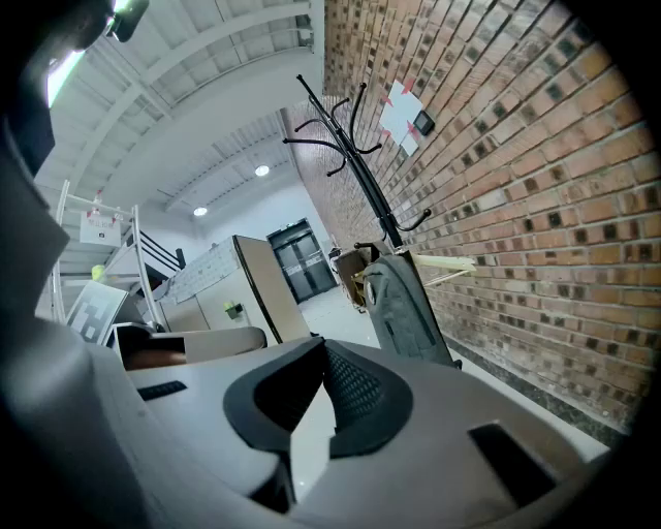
Q1. Estimate the distance that separates the backpack at (408, 311) and the point at (455, 303). Report lengths in centimetres. Round it.
A1. 78 cm

Q2. Is the backpack at (408, 311) nearer the camera than the point at (455, 303), or is it the reverse?
A2. the backpack at (408, 311)

Q3. The point at (303, 321) from the point at (216, 347), distance in centimetres? Round it.
A3. 237 cm

Q4. Tell me the distance from the camera to the point at (415, 241). Report lengths in centimetres. Round it.
A4. 98 cm

Q5. What's the depth to the point at (303, 321) in centimetres? Round it.
A5. 230 cm

Q6. How much distance separates the camera from the point at (192, 230) in centimetres? Round it.
A6. 469 cm

Q7. Distance between the point at (397, 200) and the point at (192, 230) please
Report lengths in centimetres. Round it.
A7. 674 cm

Q8. Range to the point at (397, 200) in centimetres? Round it.
A8. 98 cm

